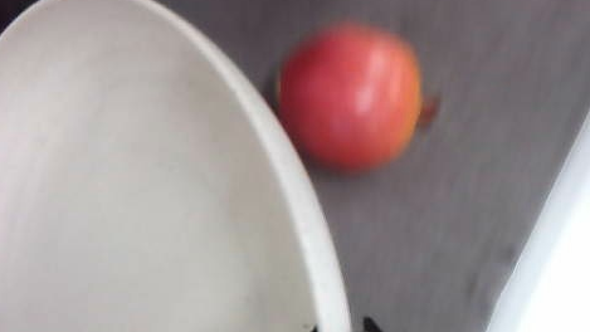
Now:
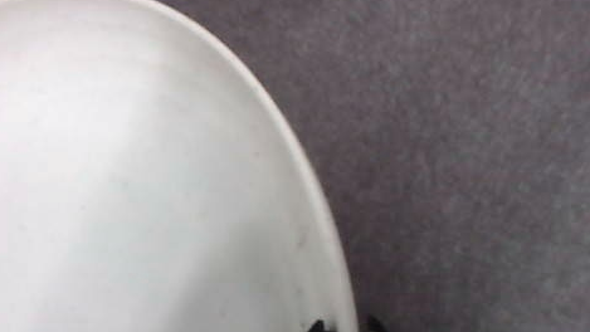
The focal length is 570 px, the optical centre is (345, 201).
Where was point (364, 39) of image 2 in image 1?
[348, 242]
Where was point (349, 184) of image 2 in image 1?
hidden
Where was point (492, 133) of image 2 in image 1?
[404, 284]
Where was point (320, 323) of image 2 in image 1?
on the gripper
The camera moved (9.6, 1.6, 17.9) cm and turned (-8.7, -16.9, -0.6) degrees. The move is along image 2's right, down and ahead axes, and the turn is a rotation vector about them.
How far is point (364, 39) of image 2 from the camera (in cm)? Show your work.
Match in image 1: (348, 242)
Lens distortion: small
Corrected for the turn = (348, 242) rotated by (8.7, 16.9, 0.6) degrees = (522, 155)
Disparity in x = 522 − 364 = 158 px
Pixels from centre = 522 − 345 = 177 px
Depth = (focal length × move right − pixels from centre × move ahead) / disparity = (570 × 9.6 − 177 × 17.9) / 158 = (5472 − 3168.3) / 158 = 2303.7 / 158 = 14.6 cm
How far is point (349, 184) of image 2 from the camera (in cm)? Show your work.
Match in image 1: hidden, so can't triangulate
Estimated depth ≈ 14.6 cm
